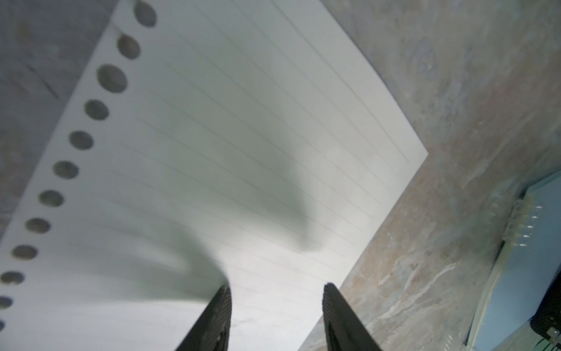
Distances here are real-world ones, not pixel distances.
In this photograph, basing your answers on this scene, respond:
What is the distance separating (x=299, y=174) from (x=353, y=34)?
0.06 metres

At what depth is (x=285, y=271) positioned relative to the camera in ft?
0.37

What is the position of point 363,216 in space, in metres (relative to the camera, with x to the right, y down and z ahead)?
(0.053, 0.023, 0.122)

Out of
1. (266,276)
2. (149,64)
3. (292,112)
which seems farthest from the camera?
(266,276)

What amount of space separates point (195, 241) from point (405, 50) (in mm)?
133

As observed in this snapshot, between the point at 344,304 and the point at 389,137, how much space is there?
8.3cm

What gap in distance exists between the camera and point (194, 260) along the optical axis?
93 mm

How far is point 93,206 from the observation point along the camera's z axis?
0.07 meters

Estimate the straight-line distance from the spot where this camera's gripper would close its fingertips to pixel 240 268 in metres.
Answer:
0.02

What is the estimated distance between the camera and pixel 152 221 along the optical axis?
0.08 metres

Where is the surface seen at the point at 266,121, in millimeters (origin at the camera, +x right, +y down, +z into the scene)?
(-5, -23, 85)

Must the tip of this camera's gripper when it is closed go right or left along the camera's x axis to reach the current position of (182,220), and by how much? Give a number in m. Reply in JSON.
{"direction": "left", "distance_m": 0.042}

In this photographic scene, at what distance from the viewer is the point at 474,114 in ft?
0.42

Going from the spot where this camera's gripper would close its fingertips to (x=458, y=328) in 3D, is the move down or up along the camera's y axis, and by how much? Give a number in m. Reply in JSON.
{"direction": "down", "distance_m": 0.113}

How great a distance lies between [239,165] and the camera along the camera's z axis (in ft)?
0.28

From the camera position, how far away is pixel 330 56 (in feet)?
0.28

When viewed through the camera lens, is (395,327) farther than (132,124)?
Yes

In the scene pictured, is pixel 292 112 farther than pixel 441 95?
No

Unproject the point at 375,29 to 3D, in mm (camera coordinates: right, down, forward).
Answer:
(44, -63, 88)

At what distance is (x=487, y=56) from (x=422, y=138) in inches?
2.28

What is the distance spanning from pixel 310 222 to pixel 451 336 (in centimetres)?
26.6

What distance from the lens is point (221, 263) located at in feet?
0.32

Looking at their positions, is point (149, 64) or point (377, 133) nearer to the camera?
point (149, 64)

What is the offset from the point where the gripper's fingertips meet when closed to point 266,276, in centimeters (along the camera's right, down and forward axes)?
(-0.6, 0.1, 1.5)

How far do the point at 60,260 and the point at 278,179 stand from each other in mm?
90

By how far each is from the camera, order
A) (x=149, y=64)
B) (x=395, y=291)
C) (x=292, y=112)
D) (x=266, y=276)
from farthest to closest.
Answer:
(x=395, y=291) > (x=266, y=276) > (x=292, y=112) > (x=149, y=64)

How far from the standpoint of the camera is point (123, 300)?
0.09 m
